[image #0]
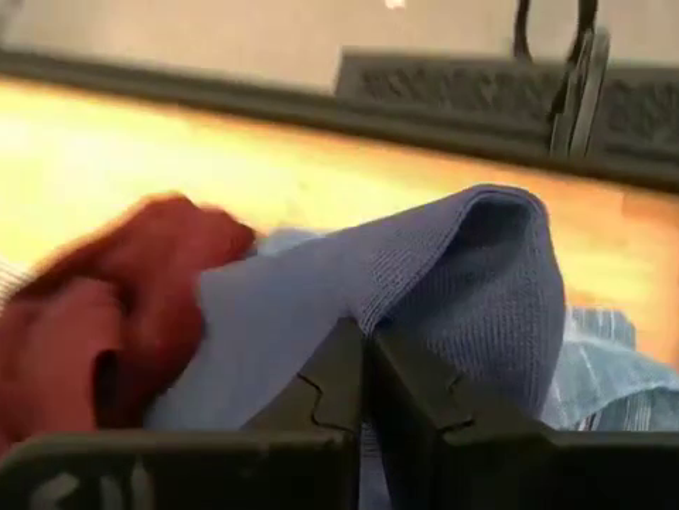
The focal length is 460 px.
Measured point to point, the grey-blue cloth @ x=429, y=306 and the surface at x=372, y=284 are 1.4cm apart.
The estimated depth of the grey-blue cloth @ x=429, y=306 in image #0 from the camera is 10.6cm.
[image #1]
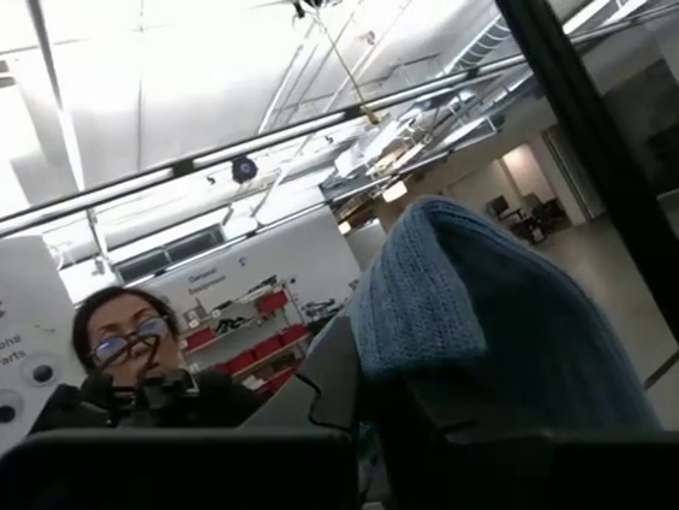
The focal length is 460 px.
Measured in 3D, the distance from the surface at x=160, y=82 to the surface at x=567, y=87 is 312.2cm.
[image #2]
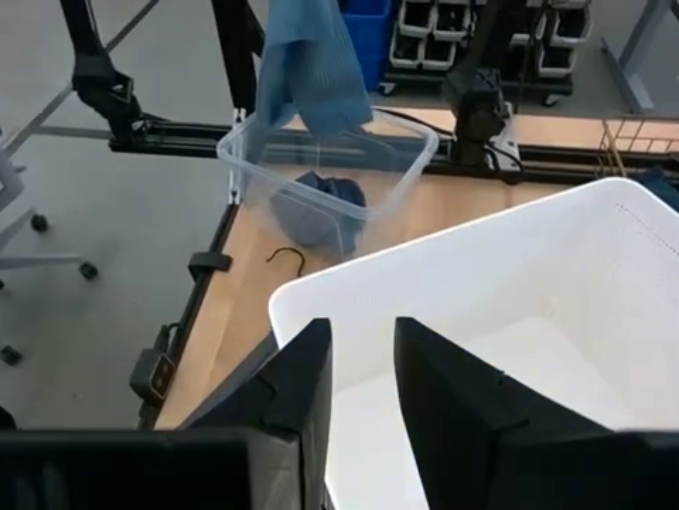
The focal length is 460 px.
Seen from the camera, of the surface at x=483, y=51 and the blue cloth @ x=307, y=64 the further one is the surface at x=483, y=51.
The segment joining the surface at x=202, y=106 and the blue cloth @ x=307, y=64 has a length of 218.9cm.
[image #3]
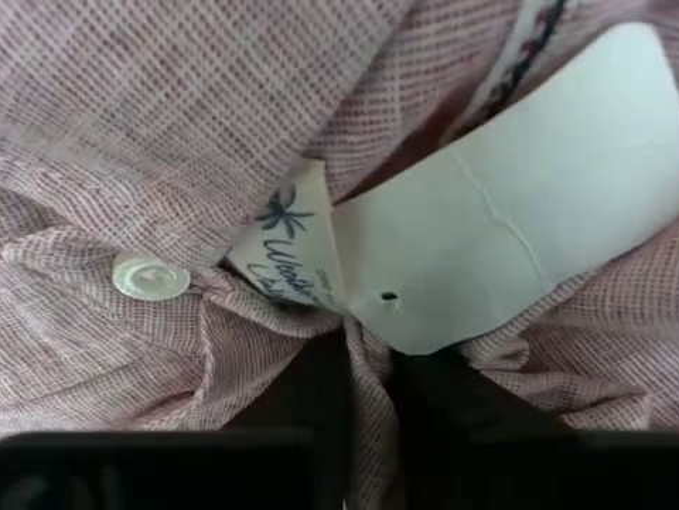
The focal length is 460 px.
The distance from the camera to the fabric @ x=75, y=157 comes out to 6.8cm.
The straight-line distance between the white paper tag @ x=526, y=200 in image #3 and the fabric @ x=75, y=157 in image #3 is 7.0cm.
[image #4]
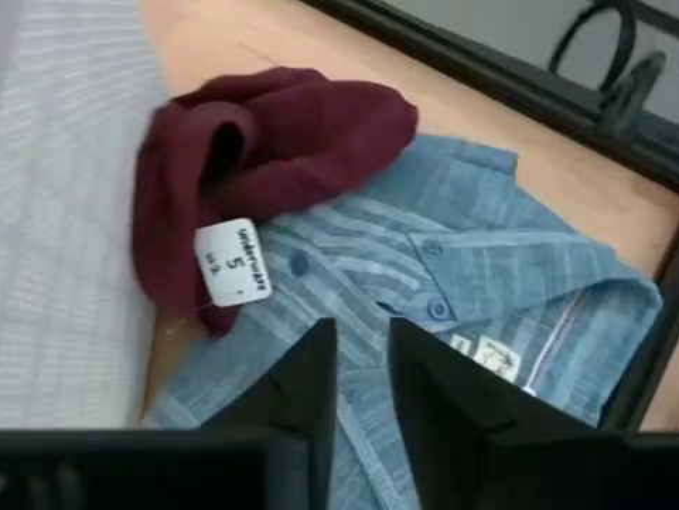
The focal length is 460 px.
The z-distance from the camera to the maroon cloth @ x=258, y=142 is 29.9cm.
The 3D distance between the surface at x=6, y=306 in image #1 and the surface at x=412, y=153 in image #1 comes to 450.4cm.
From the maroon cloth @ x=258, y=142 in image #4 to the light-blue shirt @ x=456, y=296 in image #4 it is 15.8cm.
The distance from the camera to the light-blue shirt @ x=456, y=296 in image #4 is 26.5cm.
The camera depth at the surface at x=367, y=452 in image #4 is 23.8cm.
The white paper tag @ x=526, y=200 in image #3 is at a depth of 7.4cm.
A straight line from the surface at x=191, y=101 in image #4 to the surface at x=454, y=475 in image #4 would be 29.9cm long.
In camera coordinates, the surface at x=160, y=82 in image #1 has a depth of 306.9cm.
